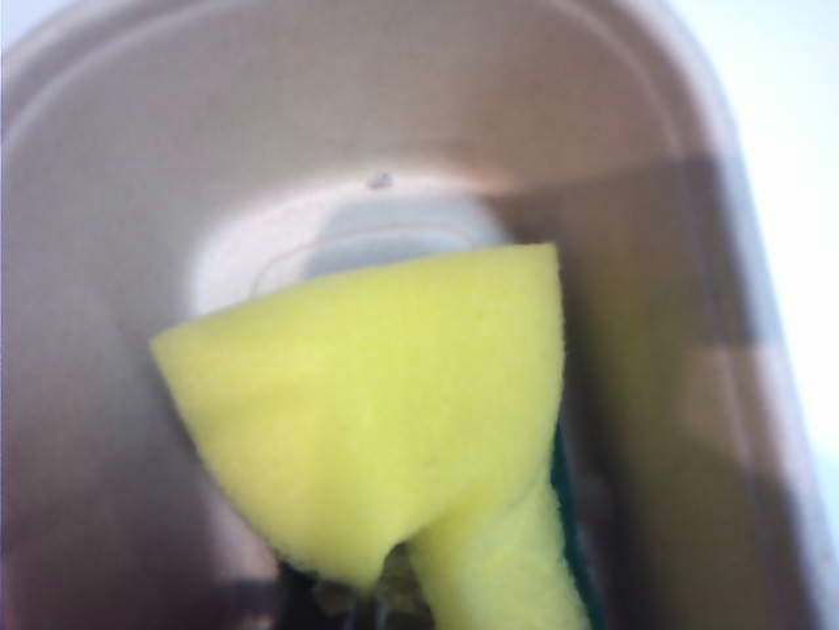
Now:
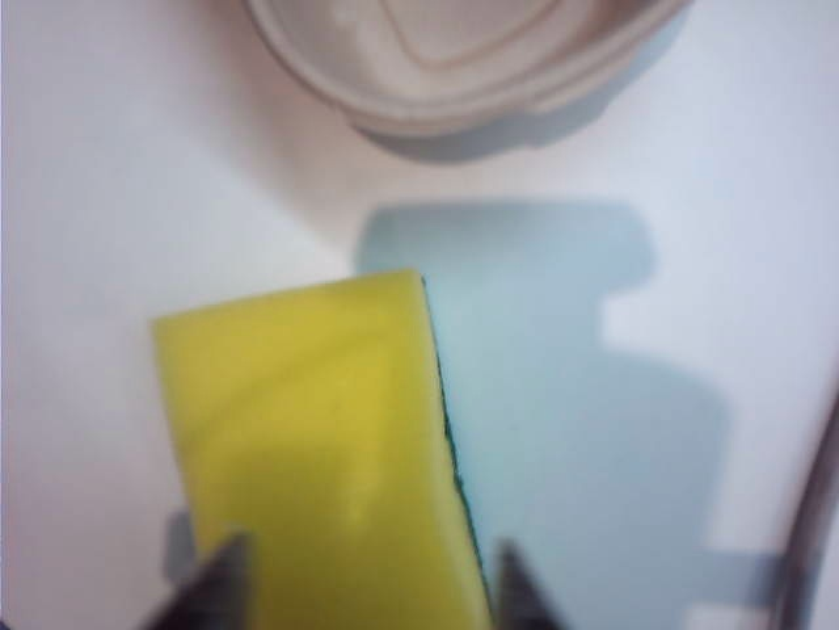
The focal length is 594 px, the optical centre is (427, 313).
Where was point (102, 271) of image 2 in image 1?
out of view
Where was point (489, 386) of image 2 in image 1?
out of view
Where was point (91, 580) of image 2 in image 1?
out of view
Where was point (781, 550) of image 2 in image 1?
out of view
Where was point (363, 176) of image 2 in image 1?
out of view
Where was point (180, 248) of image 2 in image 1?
out of view
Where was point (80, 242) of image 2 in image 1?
out of view
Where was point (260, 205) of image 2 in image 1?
out of view
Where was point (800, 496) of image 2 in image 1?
out of view
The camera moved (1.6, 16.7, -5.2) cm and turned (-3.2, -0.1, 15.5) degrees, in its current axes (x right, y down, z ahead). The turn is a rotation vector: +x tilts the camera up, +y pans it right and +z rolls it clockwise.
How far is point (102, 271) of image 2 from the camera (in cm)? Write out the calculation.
In image 1: out of view, so can't triangulate
Depth by eye ≈ 18.0 cm
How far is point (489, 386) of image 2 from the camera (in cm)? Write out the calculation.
In image 1: out of view, so can't triangulate
Depth by eye ≈ 17.0 cm
